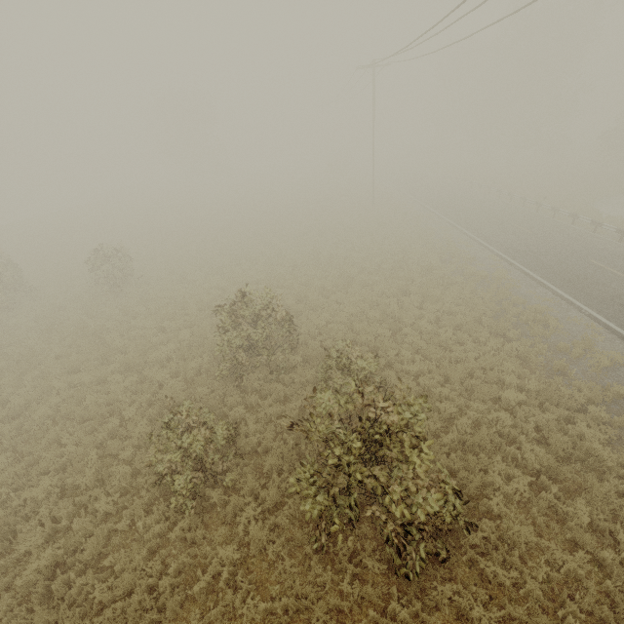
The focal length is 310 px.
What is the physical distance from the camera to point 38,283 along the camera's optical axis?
2103 centimetres

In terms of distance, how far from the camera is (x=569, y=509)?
6.73 metres

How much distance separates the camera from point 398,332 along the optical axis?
13.5 metres

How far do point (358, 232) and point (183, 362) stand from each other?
17.4 metres

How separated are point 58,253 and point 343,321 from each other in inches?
1037

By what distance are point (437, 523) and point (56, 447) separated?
35.6ft

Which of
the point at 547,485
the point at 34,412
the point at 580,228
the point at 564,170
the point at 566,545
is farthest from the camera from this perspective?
the point at 564,170

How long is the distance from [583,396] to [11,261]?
30.7 metres

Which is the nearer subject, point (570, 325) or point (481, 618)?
point (481, 618)

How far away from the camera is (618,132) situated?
33.5m

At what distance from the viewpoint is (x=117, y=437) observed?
9711 mm

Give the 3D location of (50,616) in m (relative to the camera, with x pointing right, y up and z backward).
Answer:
(-5.06, -5.89, -6.04)

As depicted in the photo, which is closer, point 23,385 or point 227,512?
point 227,512

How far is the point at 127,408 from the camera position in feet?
34.4

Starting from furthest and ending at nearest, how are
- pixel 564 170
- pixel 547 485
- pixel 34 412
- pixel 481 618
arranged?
pixel 564 170, pixel 34 412, pixel 547 485, pixel 481 618

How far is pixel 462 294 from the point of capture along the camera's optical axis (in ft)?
50.7

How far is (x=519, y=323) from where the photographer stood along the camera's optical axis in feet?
43.3

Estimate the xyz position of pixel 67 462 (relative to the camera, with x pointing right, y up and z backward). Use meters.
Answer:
(-7.20, -4.44, -9.20)

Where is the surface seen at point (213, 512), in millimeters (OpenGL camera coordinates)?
(-2451, -4962, -7727)

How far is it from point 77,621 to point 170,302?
14.2 meters

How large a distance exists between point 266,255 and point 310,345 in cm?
1151

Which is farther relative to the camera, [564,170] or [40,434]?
[564,170]

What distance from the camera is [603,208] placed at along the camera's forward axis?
27.1m
